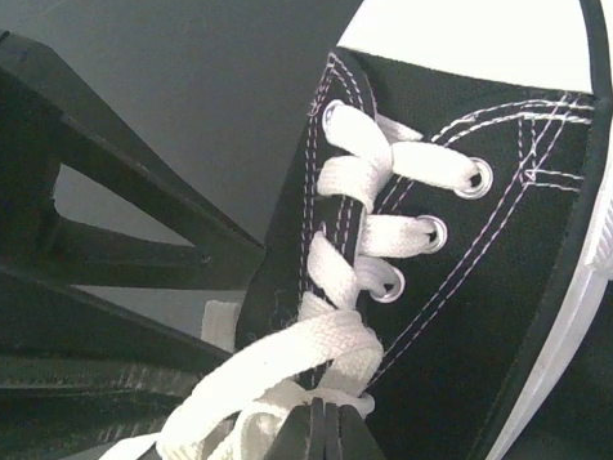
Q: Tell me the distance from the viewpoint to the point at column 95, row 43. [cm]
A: 28.7 centimeters
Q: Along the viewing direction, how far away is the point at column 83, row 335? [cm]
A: 8.4 centimeters
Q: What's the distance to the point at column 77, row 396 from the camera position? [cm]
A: 10.9 centimeters
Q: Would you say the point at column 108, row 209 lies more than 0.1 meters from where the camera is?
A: yes
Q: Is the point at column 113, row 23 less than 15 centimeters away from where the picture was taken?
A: no
